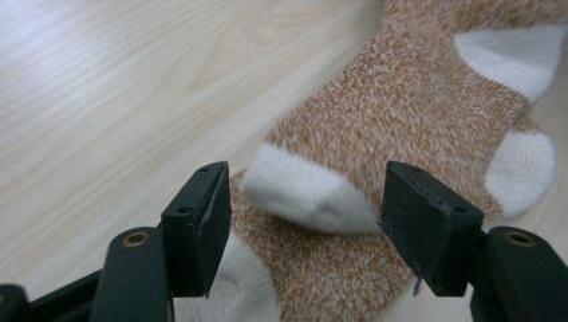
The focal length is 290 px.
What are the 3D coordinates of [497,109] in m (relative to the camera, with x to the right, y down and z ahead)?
(0.119, -0.029, 0.161)

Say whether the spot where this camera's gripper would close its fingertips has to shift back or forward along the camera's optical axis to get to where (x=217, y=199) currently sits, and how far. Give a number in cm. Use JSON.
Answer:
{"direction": "back", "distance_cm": 2.8}

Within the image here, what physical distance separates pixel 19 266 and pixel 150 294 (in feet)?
0.42

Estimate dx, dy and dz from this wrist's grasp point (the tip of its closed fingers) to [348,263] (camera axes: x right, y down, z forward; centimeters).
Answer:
(1.7, 3.5, 0.6)

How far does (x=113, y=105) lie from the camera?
0.17 m

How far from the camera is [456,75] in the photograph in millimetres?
168

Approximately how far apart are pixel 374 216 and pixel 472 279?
0.153ft

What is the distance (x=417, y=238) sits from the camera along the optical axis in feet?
0.26

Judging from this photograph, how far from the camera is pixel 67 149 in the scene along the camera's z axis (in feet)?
0.52

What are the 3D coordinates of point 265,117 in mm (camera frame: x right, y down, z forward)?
(-11, -26, 176)

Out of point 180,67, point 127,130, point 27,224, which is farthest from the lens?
point 180,67

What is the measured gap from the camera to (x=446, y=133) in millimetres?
148

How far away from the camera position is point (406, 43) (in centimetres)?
15.9

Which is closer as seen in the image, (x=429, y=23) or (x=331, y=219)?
(x=331, y=219)

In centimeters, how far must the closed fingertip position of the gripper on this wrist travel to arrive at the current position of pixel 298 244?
2.9

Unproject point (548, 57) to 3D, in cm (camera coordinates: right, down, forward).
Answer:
(15.8, -6.2, 17.3)

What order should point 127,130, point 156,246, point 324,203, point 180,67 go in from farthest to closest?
point 180,67
point 127,130
point 324,203
point 156,246

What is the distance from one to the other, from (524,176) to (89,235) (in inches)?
8.92

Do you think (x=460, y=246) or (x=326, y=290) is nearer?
(x=460, y=246)

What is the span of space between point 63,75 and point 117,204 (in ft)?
0.32

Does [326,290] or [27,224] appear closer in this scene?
[326,290]

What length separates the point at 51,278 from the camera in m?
0.13

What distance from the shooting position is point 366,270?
11.9 cm

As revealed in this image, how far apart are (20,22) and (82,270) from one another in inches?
7.06

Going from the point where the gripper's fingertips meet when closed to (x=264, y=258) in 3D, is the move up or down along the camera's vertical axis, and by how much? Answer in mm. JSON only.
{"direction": "down", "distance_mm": 31}

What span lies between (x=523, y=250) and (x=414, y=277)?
0.240 feet

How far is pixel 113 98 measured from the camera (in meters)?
0.17
